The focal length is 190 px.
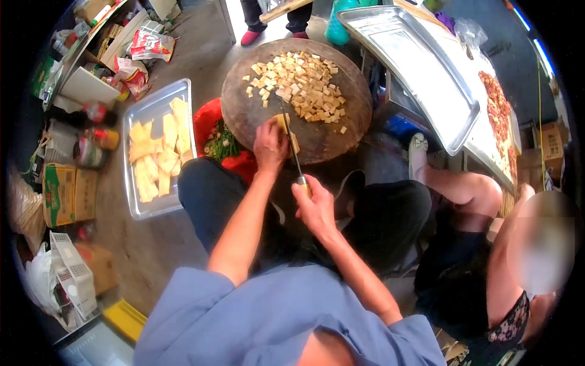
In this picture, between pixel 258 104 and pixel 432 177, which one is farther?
pixel 432 177

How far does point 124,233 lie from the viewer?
29.16 inches

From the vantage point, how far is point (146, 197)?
18.97 inches

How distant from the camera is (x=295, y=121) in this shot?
51.3 cm

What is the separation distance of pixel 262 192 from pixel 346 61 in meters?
0.52

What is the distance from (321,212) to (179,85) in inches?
25.50

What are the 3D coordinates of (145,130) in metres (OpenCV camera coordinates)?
(-0.507, -0.201, 0.481)

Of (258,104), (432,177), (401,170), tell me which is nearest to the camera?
(258,104)

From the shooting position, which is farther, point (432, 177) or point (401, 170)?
point (401, 170)

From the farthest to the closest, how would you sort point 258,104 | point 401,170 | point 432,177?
1. point 401,170
2. point 432,177
3. point 258,104

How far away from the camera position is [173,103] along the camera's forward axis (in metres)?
0.50

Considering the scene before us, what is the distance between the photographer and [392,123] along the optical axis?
0.76 metres

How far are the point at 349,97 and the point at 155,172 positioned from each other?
2.165 ft

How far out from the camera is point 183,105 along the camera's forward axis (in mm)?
506

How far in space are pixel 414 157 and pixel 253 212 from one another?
27.51 inches

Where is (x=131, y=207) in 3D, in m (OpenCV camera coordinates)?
(-0.558, 0.067, 0.472)

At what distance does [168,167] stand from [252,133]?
279 mm

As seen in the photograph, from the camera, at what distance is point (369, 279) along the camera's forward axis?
0.31 meters

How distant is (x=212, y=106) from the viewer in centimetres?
56.3

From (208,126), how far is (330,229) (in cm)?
57.1

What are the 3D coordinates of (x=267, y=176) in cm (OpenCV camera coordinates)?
(-5.6, -2.6, 42.6)

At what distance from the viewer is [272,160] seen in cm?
43.3
